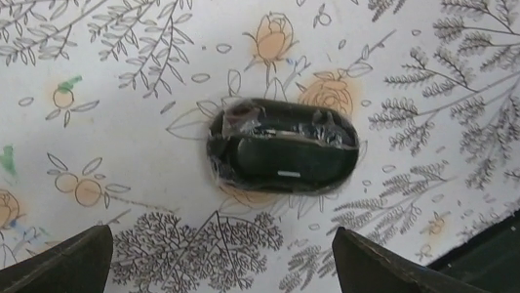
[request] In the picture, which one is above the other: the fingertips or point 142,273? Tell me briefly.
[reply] The fingertips appear above point 142,273 in the picture.
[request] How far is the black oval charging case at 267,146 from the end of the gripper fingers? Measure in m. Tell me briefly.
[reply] About 0.040 meters.
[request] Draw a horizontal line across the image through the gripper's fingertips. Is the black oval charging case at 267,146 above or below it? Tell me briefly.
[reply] In the image, the black oval charging case at 267,146 is above the gripper's fingertips.
